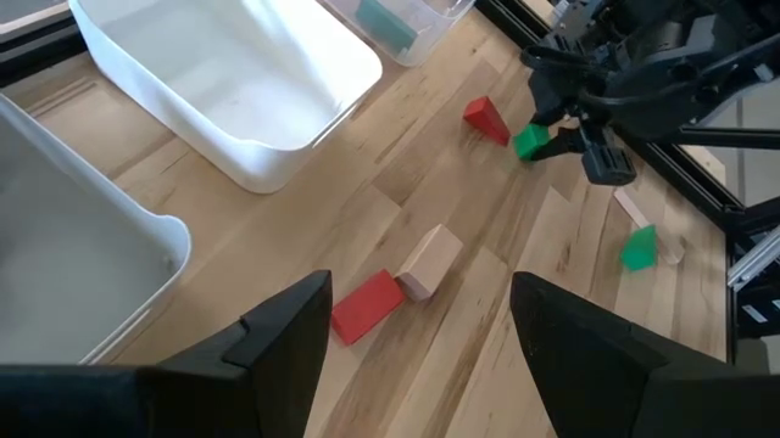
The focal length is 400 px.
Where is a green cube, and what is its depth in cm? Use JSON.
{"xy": [640, 250], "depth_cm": 48.2}
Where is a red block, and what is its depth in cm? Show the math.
Position in the image: (374, 298)
Edges: (335, 331), (395, 283)
Apparent size = sqrt((395 - 335)^2 + (331 - 283)^2) = 77 px
True size: about 6.2 cm
Depth = focal length * true size / apparent size = 400 * 6.2 / 77 = 32.2 cm
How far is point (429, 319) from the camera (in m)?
0.343
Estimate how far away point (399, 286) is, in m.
0.342
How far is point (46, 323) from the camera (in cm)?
23.3
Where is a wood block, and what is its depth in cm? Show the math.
Position in the image: (432, 257)
Edges: (408, 293), (450, 231)
Apparent size = sqrt((450 - 408)^2 + (293 - 231)^2) = 75 px
True size: about 6.6 cm
Depth = focal length * true size / apparent size = 400 * 6.6 / 75 = 35.2 cm
